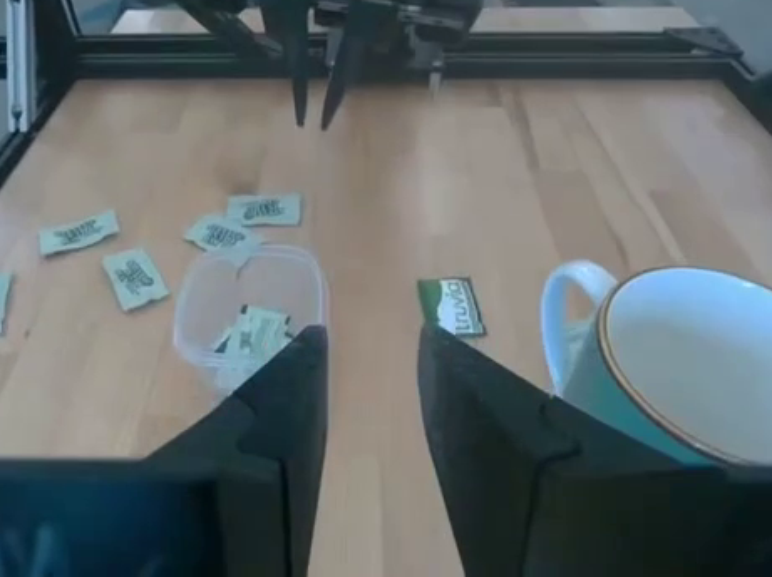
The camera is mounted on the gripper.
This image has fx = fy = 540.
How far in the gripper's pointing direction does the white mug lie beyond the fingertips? Roughly 8.6 centimeters
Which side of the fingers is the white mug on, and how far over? Right 13.7 centimeters
